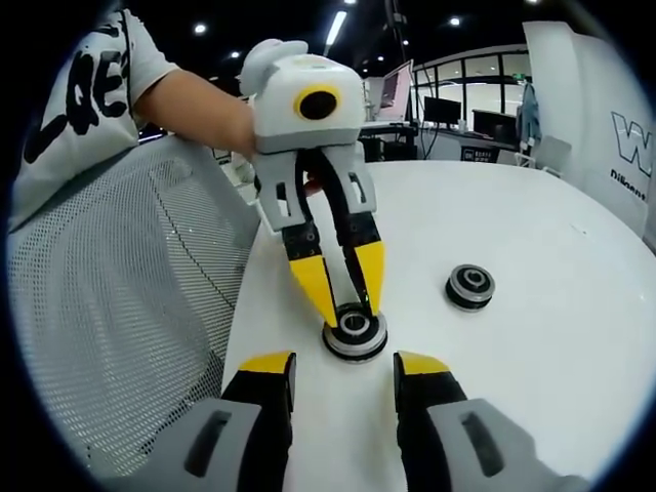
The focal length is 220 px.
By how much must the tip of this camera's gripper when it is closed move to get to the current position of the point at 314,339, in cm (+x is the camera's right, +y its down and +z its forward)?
(-2.1, 0.3, 2.2)

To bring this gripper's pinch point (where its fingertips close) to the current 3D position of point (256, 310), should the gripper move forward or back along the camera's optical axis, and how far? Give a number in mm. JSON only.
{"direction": "forward", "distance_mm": 49}

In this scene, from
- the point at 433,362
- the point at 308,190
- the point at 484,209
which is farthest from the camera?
the point at 484,209

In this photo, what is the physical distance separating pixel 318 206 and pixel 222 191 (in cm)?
15.5

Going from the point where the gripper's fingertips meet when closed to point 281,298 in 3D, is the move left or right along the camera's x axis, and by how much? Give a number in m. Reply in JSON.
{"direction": "left", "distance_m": 0.054}

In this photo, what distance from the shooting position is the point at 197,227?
0.22 m

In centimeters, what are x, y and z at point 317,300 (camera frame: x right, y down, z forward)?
(-1.2, 3.0, 12.6)

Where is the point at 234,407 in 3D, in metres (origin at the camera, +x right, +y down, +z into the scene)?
(-0.033, 0.050, 0.050)

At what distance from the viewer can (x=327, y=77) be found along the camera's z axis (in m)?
0.09

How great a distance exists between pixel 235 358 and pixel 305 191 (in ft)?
0.50

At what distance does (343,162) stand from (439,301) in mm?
134

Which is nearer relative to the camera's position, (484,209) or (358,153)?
(358,153)

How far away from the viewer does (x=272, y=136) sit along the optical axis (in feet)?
0.40

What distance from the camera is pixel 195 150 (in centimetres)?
23.0

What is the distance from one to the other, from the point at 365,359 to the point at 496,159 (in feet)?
8.23

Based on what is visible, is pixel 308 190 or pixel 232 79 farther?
pixel 232 79

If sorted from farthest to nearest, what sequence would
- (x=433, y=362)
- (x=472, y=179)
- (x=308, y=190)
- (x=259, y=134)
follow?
1. (x=472, y=179)
2. (x=308, y=190)
3. (x=259, y=134)
4. (x=433, y=362)

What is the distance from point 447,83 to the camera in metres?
2.95

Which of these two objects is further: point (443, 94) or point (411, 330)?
point (443, 94)

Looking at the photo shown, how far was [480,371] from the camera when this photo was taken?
10.5 centimetres

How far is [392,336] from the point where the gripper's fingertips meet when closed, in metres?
0.04

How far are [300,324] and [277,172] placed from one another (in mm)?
114

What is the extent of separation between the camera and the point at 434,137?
2018 mm

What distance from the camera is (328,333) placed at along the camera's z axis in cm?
13.1

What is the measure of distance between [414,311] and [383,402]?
0.08 meters

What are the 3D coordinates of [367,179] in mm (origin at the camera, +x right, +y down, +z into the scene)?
(21, -51, 149)

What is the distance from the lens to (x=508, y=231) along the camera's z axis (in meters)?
0.24
